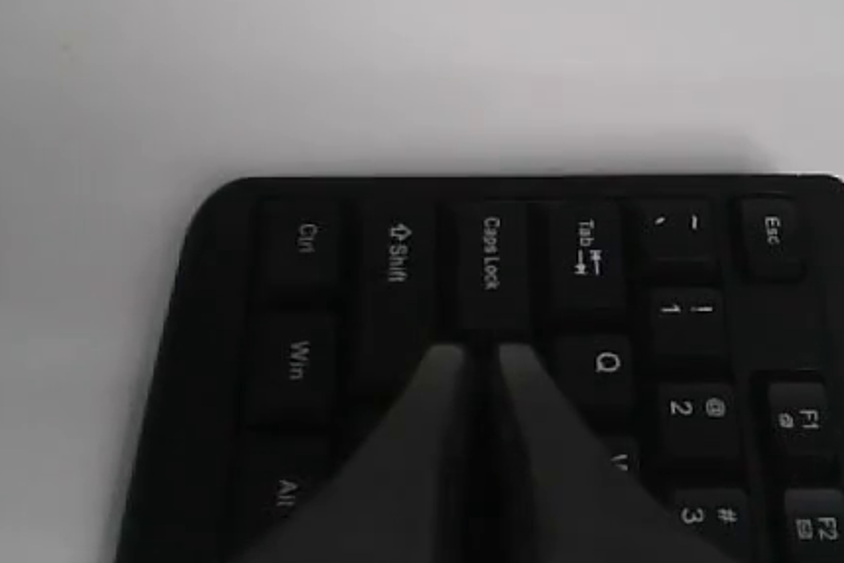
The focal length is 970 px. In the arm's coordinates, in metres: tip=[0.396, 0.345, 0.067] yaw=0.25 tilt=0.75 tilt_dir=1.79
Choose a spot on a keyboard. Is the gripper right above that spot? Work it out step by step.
Keyboard: pixel (697, 312)
Spot straight below the gripper: (454, 516)
Error right in the image ≈ 0.047 m
Error up in the image ≈ 0.038 m
Image right, in the arm's axes = (cos(yaw), sin(yaw)) = (cos(0.25), sin(0.25)) = (0.969, 0.247)
Image up, in the arm's axes = (-sin(yaw), cos(yaw)) = (-0.247, 0.969)
Move = error right · image right + error up · image up = 0.047 · (0.969, 0.247) + 0.038 · (-0.247, 0.969) = (0.036, 0.048) m
New position = tip + move = (0.396, 0.345) + (0.036, 0.048) = (0.432, 0.393) m
Distance to move = √(0.036² + 0.048²) = 0.060 m
Lined up (within 0.02 m)? 0.060 ≥ 0.02, so no
